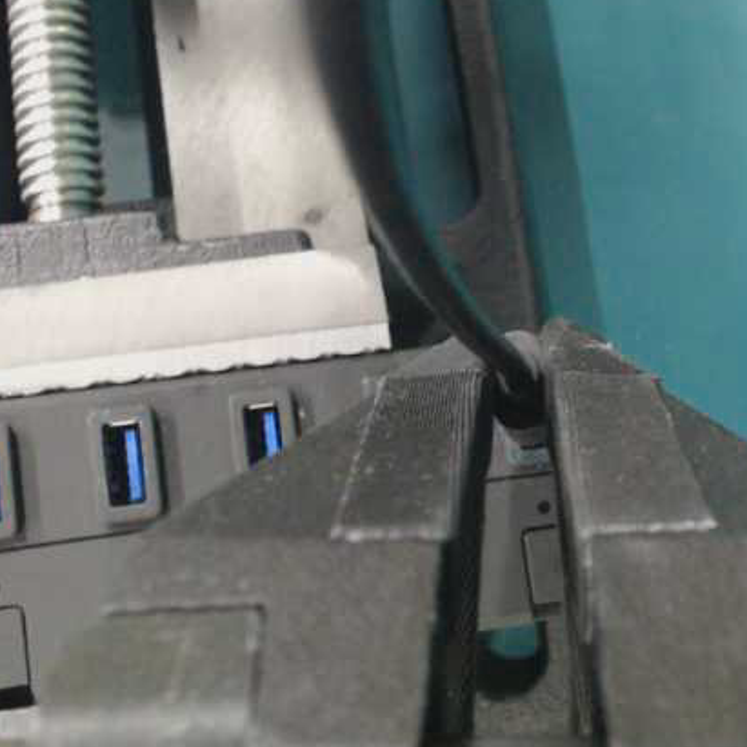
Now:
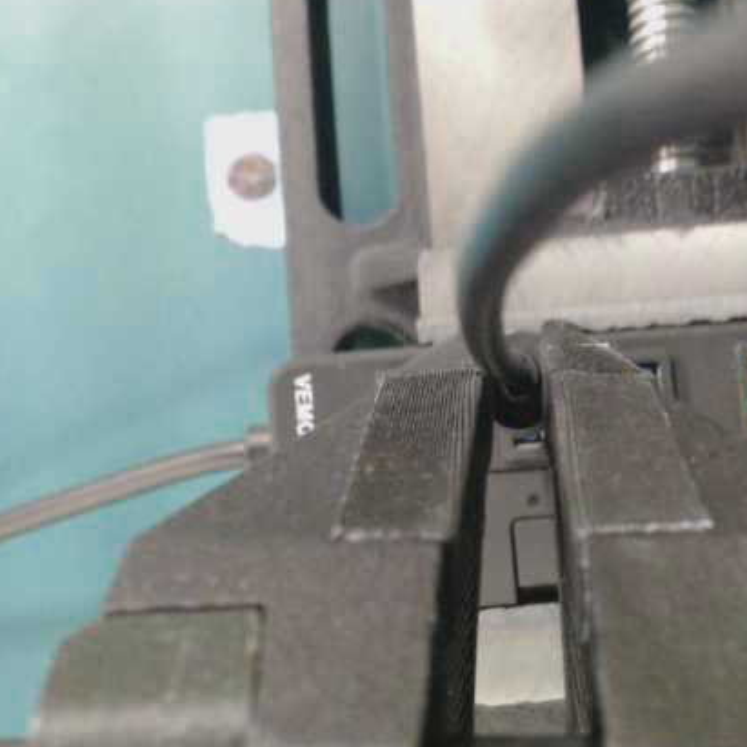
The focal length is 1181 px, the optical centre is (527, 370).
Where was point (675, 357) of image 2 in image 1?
[18, 431]
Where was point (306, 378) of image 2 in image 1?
out of view
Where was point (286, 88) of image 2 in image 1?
out of view
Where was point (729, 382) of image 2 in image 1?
[82, 457]
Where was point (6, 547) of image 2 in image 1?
out of view
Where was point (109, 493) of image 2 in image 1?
out of view
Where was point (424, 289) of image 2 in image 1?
out of view
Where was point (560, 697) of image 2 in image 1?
out of view
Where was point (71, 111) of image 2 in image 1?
out of view
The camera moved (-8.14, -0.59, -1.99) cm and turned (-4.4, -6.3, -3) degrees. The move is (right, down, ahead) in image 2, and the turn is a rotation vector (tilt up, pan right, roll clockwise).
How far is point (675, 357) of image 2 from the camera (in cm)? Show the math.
In image 1: (18, 431)
Lens distortion: small
With the camera's turn undone = (18, 431) rotated by (4.4, 6.3, 3) degrees = (166, 317)
Shift in x = 166 − 675 = -509 px
Pixels from centre = 166 − 527 = -361 px
Depth = (focal length × move right − pixels from centre × move ahead) ÷ shift = (1181 × (-8.14) − (-361) × (-1.99)) ÷ (-509) = (-9613.34 − 718.39) ÷ (-509) = -10331.73 ÷ (-509) = 20.3 cm
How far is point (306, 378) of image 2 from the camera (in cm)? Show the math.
In image 1: out of view, so can't triangulate
Depth by eye ≈ 20.2 cm
